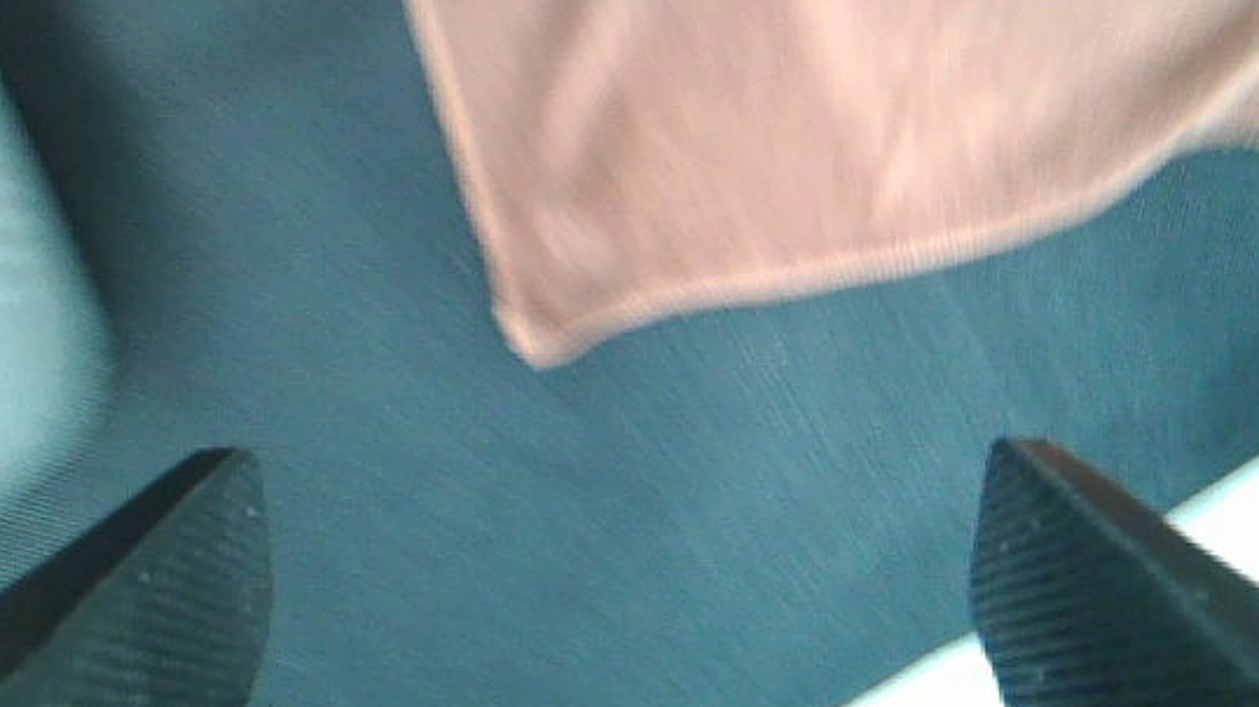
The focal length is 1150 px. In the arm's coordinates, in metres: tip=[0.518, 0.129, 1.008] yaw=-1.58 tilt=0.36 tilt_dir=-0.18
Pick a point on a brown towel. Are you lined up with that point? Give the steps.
Brown towel: at (799, 3)
Going straight down, the gripper lands at: (550, 310)
Gap right in the picture ≈ 0.085 m
Gap up in the picture ≈ 0.109 m
Picture right, in the arm's axes = (cos(yaw), sin(yaw)) = (cos(-1.58), sin(-1.58)) = (-0.009, -1.000)
Picture up, in the arm's axes = (-sin(yaw), cos(yaw)) = (1.000, -0.009)
Move = gap right · picture right + gap up · picture up = 0.085 · (-0.009, -1.000) + 0.109 · (1.000, -0.009) = (0.108, -0.086) m
Goal = tip + move = (0.518, 0.129) + (0.108, -0.086) = (0.626, 0.043) m
Distance to move = √(0.108² + (-0.086)²) = 0.138 m
Lined up (within 0.02 m)? 0.138 ≥ 0.02, so no
